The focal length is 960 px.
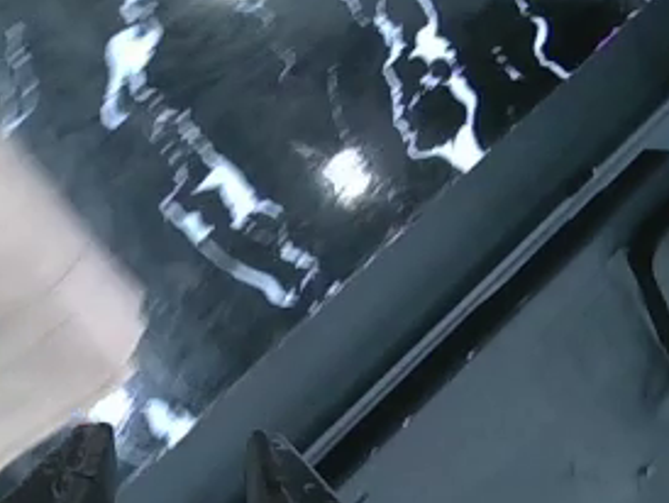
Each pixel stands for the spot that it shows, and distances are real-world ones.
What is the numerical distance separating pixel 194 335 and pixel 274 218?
0.03 meters

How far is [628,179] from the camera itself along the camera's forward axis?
29.9 cm

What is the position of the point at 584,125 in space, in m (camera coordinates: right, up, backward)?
(0.070, 0.035, -0.289)

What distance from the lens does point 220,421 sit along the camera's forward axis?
23.4cm

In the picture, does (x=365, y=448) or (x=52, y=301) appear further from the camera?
(x=365, y=448)

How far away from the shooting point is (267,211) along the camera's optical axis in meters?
0.23

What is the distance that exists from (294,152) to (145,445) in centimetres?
7.8

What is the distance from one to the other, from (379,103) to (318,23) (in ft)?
0.09

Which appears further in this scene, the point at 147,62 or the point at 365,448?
the point at 365,448

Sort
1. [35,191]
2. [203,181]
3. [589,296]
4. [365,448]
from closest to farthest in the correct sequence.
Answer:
[35,191] → [203,181] → [365,448] → [589,296]

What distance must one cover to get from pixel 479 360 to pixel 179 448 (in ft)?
0.30

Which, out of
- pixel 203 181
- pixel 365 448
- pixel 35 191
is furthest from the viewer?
pixel 365 448

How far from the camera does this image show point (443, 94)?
0.25 metres

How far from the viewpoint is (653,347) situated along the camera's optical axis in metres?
0.31

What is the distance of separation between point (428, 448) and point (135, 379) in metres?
0.09

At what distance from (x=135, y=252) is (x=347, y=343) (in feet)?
0.22

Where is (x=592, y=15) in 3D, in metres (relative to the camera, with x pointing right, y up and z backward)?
(0.068, 0.063, -0.278)

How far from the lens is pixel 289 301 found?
0.776 ft

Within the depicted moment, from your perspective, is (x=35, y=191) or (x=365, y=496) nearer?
(x=35, y=191)

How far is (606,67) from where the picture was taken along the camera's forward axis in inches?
11.27

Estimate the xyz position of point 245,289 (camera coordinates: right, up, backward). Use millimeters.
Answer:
(-22, -9, -229)

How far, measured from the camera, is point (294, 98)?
0.23 meters

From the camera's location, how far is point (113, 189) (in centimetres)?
20.7
